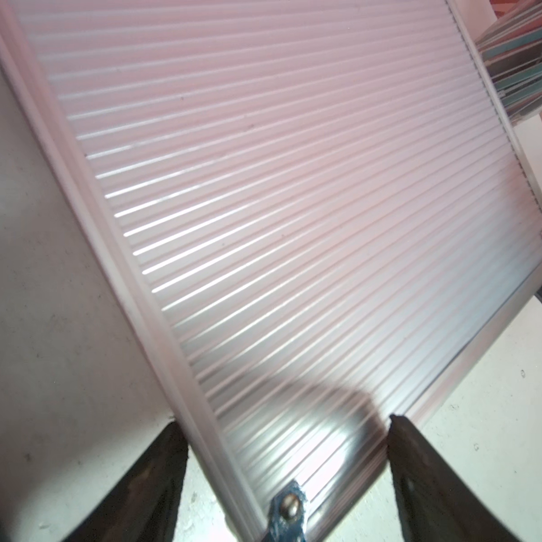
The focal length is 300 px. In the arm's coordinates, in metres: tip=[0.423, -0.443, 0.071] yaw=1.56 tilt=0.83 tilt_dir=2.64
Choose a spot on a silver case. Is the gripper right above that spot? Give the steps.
Silver case: pixel (292, 212)
Spot straight below the gripper: (282, 438)
Error right in the image ≈ -0.006 m (as if seen from straight overhead; perspective puts the point's pixel right of the landing spot)
Error up in the image ≈ 0.063 m
Image right, in the arm's axes = (cos(yaw), sin(yaw)) = (cos(1.56), sin(1.56)) = (0.011, 1.000)
Image up, in the arm's axes = (-sin(yaw), cos(yaw)) = (-1.000, 0.011)
Move = error right × image right + error up × image up = -0.006 × (0.011, 1.000) + 0.063 × (-1.000, 0.011) = (-0.063, -0.005) m
Target = tip + move = (0.423, -0.443) + (-0.063, -0.005) = (0.360, -0.448) m
Length of the move = √((-0.063)² + (-0.005)²) = 0.063 m
Lined up (within 0.02 m)? 0.063 ≥ 0.02, so no
